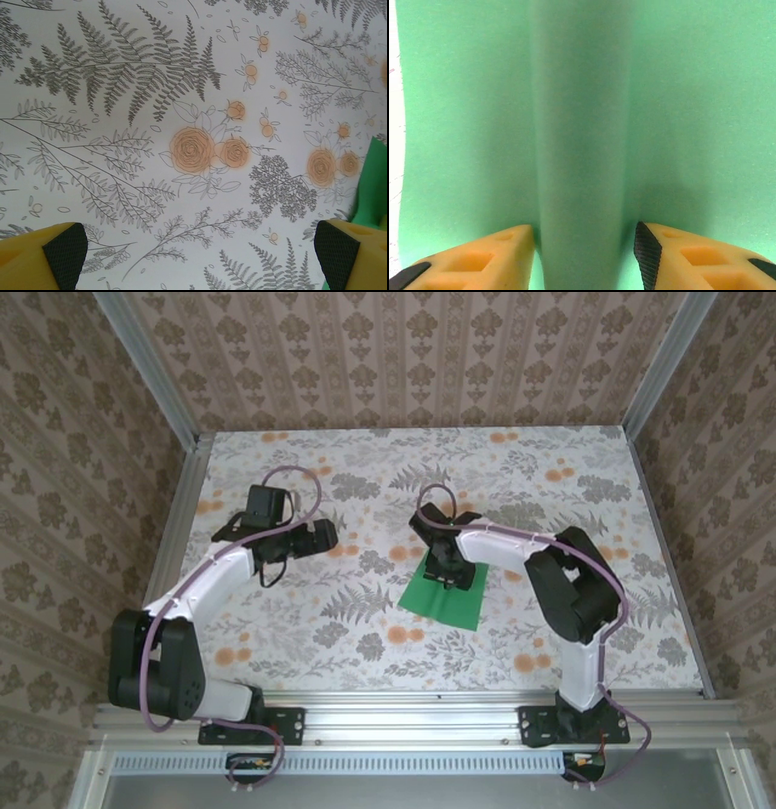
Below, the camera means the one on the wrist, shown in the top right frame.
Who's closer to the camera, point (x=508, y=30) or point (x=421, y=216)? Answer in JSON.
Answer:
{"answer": "point (x=508, y=30)"}
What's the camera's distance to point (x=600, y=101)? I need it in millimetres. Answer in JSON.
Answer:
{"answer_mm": 76}
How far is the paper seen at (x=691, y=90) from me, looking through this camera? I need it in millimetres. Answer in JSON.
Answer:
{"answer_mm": 74}
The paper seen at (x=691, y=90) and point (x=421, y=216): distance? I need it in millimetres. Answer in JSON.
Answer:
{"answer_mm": 111}
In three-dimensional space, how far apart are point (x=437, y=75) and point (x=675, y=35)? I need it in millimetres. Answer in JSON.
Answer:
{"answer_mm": 79}
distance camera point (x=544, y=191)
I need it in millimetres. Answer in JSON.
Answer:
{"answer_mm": 84}
